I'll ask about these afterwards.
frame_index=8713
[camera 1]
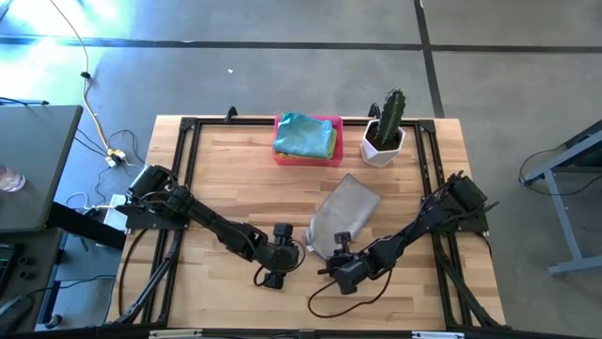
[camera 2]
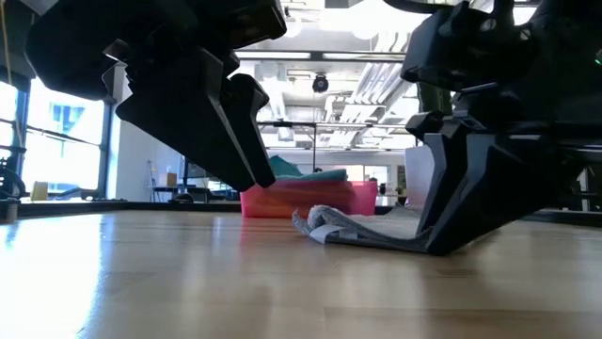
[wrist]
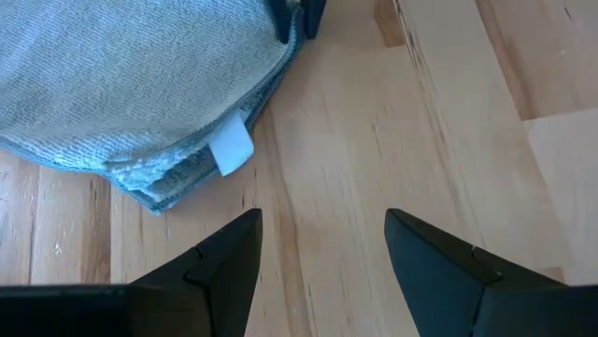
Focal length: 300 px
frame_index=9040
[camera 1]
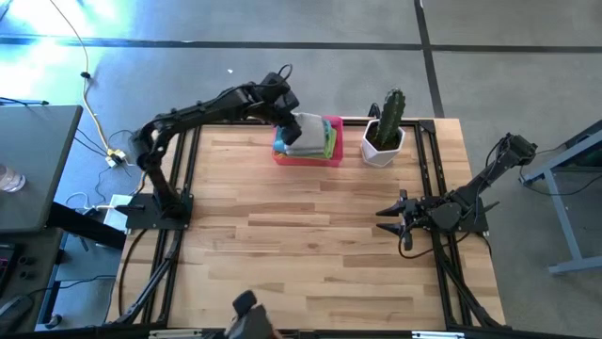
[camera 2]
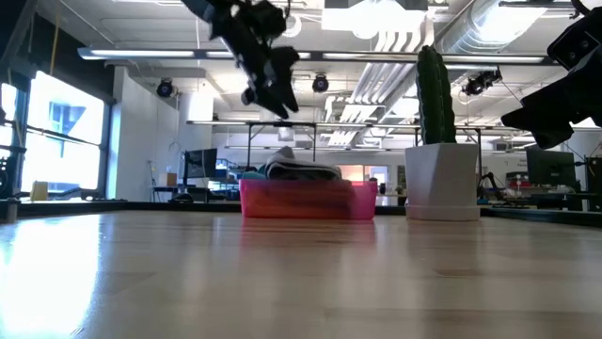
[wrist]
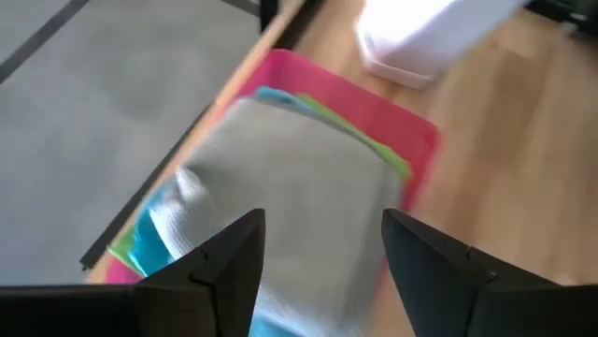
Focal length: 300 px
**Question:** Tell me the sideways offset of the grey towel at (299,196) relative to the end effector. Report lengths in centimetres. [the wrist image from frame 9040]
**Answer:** Left by 1.2 centimetres

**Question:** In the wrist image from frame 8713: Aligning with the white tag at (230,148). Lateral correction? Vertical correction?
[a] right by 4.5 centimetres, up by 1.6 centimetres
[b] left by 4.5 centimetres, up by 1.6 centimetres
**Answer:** b

